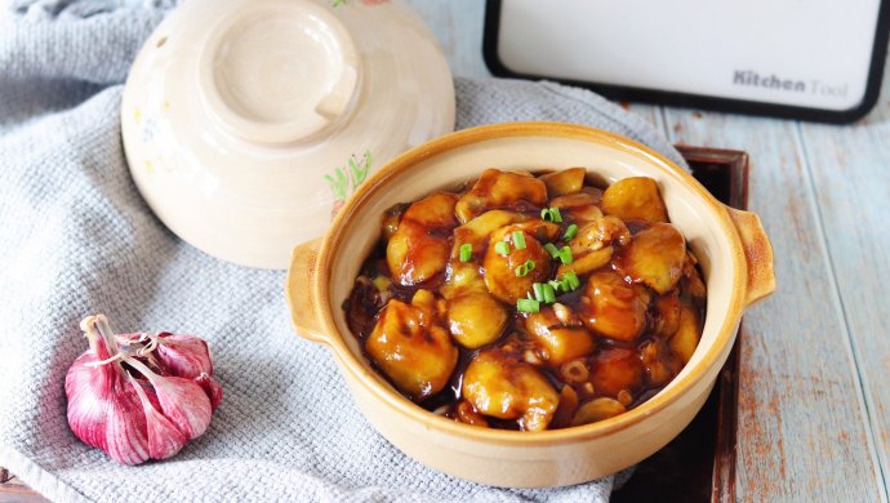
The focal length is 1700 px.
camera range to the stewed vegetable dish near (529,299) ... 63.4 centimeters
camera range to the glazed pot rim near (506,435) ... 59.6 centimeters
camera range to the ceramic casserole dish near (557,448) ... 59.9 centimeters
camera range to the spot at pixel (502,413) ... 61.0 centimeters
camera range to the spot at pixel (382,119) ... 73.0 centimeters
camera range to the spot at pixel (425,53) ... 75.8 centimeters
